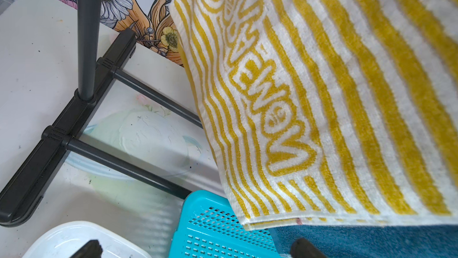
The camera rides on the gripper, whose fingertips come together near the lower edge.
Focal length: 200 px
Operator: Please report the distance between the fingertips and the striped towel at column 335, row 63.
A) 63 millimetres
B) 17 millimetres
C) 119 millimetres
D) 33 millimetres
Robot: C
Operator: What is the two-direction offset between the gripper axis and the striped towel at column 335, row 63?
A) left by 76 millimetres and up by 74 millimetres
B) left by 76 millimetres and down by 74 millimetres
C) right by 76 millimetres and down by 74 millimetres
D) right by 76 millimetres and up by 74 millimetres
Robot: D
